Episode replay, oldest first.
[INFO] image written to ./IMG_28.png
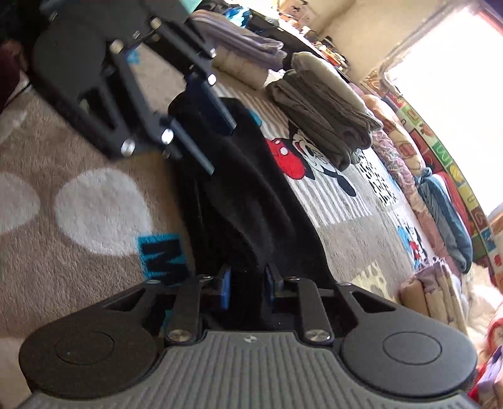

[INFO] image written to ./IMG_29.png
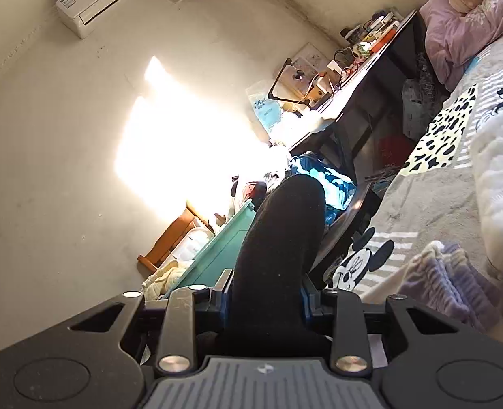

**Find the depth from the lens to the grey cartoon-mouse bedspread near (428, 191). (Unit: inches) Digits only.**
20.1

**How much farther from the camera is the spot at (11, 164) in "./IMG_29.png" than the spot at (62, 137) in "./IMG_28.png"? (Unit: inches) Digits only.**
45.5

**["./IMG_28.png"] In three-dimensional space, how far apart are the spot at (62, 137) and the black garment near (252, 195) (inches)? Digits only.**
6.6

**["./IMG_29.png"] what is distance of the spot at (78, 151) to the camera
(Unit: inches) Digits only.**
54.8

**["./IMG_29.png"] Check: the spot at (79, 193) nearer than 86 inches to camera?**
Yes.

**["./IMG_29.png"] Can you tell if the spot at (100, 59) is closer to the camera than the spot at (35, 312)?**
No.

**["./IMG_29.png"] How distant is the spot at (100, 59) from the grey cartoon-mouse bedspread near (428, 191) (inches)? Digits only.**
68.5

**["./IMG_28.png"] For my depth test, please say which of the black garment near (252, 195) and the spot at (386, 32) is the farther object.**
spot at (386, 32)

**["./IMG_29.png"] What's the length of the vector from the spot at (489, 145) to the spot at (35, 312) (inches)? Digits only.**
72.5

